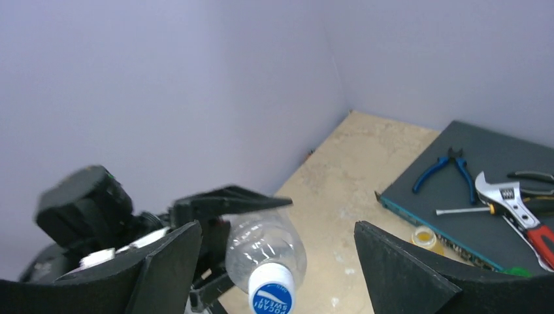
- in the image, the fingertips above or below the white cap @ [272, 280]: above
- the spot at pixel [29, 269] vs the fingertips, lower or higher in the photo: lower
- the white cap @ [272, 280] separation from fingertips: 4.7 cm
